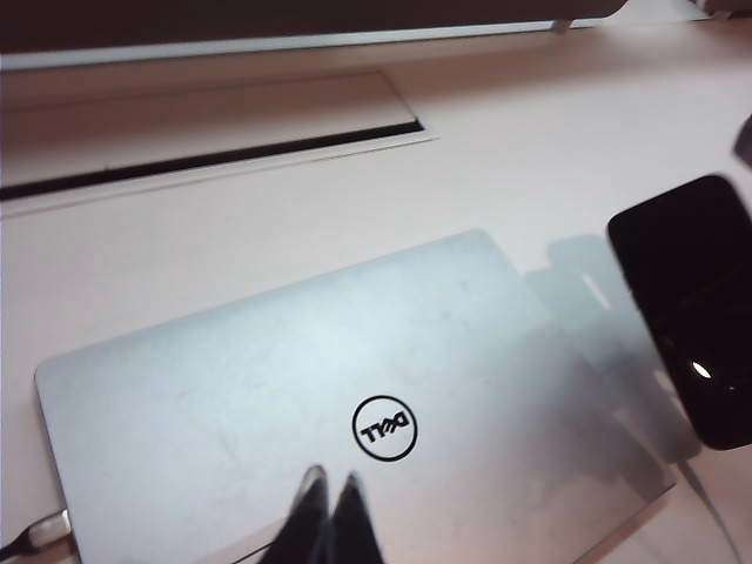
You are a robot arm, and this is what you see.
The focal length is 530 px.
Question: How far should you strafe to line up with the phone near (683,243), in cm? Answer in JSON. Use signs: + is left.
Answer: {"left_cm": -19.4}

Question: Right or left: which way to slide the gripper toward the laptop near (414,369)? Answer in JSON.
Answer: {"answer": "right"}

Question: Measured only along the gripper's pointing direction, how far away from the fingertips is the phone near (683,243), in cm? Answer in JSON.
Answer: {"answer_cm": 24.6}

